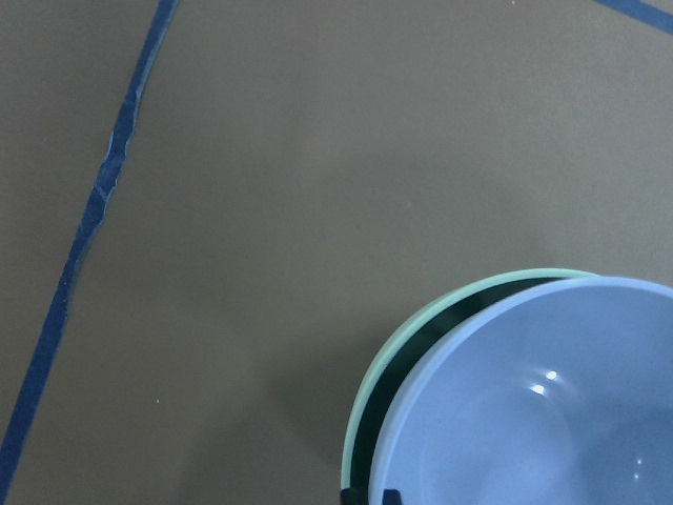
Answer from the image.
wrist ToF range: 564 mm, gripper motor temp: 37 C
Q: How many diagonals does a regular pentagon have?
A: A regular pentagon has five diagonals.
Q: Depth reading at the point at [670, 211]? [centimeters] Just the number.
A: 24.9
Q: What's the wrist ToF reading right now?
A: The wrist ToF range reads 564 mm.
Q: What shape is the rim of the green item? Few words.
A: Round, as far as visible
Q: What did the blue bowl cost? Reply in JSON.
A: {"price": null, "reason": "can't tell the price from a photo"}
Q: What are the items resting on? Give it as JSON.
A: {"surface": "plain grey-brown flat surface with blue strips on it"}
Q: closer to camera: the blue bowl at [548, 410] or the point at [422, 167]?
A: blue bowl at [548, 410]
